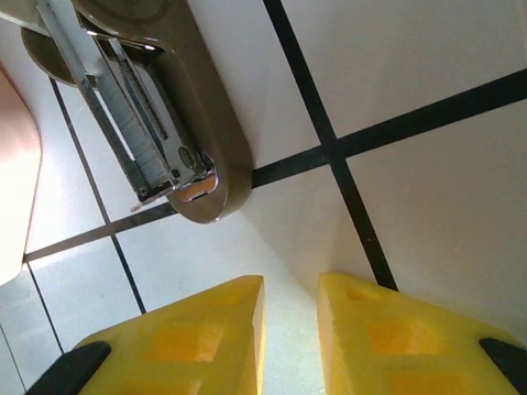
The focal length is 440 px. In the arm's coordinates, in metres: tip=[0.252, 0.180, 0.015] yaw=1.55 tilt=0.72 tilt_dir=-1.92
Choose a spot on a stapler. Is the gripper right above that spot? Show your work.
Stapler: at (100, 10)
Going straight down, the gripper lands at: (306, 285)
Error right in the picture ≈ -0.030 m
Error up in the picture ≈ 0.060 m
Picture right, in the arm's axes = (cos(yaw), sin(yaw)) = (cos(1.55), sin(1.55)) = (0.021, 1.000)
Picture up, in the arm's axes = (-sin(yaw), cos(yaw)) = (-1.000, 0.021)
Move = error right × picture right + error up × picture up = -0.030 × (0.021, 1.000) + 0.060 × (-1.000, 0.021) = (-0.061, -0.029) m
New position = tip + move = (0.252, 0.180) + (-0.061, -0.029) = (0.191, 0.151) m
Distance to move = √((-0.061)² + (-0.029)²) = 0.068 m
Lined up (within 0.02 m)? 0.068 ≥ 0.02, so no
